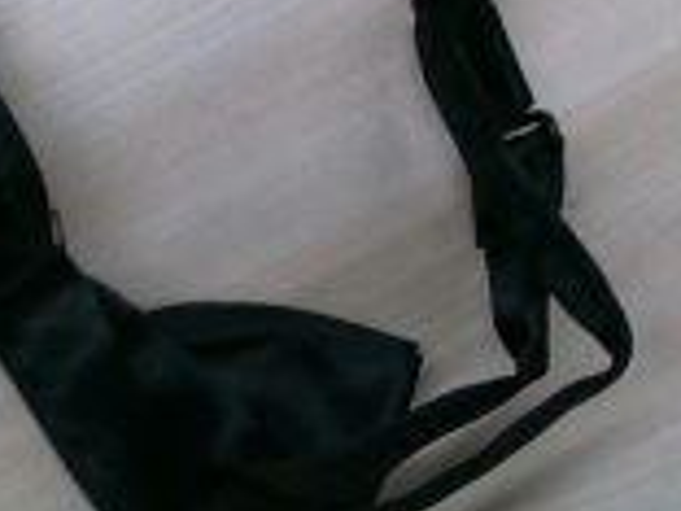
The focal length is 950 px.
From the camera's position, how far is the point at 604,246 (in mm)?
145

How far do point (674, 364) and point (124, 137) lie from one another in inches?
3.54

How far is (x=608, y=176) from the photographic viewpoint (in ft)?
0.475

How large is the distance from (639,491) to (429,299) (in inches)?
1.64

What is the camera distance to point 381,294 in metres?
0.145

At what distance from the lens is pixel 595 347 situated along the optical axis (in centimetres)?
14.3

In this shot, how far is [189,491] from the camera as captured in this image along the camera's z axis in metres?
0.122

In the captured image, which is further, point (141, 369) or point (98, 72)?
point (98, 72)

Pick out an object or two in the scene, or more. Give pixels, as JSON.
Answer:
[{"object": "black satin bow tie", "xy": [211, 425]}]

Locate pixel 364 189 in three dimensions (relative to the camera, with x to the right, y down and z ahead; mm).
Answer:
(3, -10, 145)

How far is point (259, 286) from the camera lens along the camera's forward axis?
145 millimetres

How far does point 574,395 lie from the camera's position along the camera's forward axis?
142 mm

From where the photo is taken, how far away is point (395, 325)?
14.5 cm

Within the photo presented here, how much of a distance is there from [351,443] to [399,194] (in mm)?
40

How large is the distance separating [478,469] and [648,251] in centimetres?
4.1

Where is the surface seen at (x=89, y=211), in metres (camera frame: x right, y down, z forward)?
(-0.039, -0.007, 0.145)
